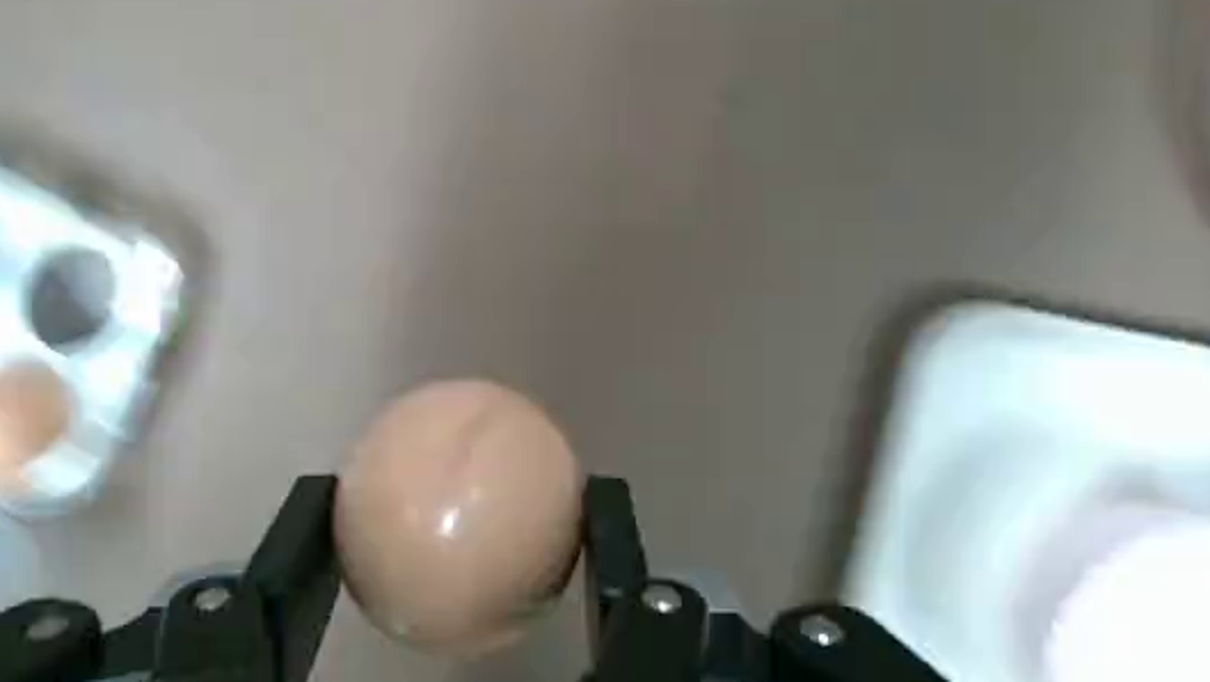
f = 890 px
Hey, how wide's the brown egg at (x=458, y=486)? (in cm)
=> Approx. 3.8 centimetres.
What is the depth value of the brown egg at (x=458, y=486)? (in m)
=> Approx. 0.131 metres.
